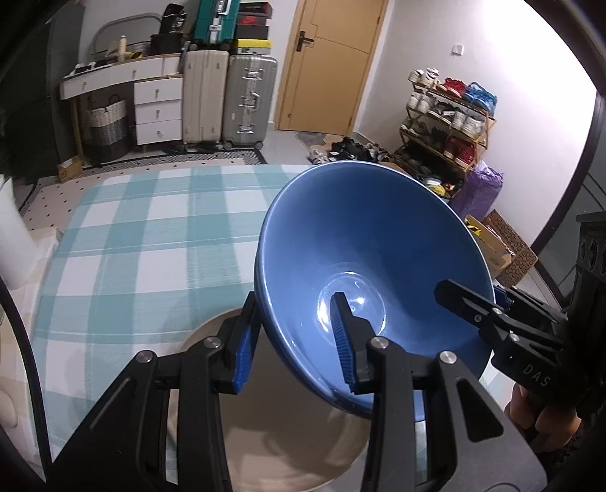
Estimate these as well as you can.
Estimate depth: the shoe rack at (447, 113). Around 1.42 meters
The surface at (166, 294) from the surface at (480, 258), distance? Around 0.40 meters
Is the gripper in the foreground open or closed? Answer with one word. Open
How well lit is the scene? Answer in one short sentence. The scene is brightly and clearly lit.
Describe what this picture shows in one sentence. A black gripper with blue finger pads is at a blue bowl tilted above a cream plate on a checked tablecloth, while a second gripper is at the bowl's right side and a room with suitcases, a door and a shoe rack is in the background.
